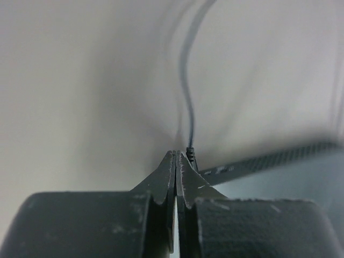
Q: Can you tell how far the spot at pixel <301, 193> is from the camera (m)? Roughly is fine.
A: Approximately 0.18 m
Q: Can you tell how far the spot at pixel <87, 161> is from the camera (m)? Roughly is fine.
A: Approximately 0.15 m
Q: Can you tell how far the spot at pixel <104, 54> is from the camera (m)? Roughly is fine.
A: Approximately 0.13 m
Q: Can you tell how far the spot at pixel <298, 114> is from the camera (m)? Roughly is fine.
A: Approximately 0.17 m
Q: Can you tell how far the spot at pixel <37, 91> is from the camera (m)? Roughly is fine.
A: Approximately 0.13 m
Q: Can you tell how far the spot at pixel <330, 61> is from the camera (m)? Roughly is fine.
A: Approximately 0.17 m
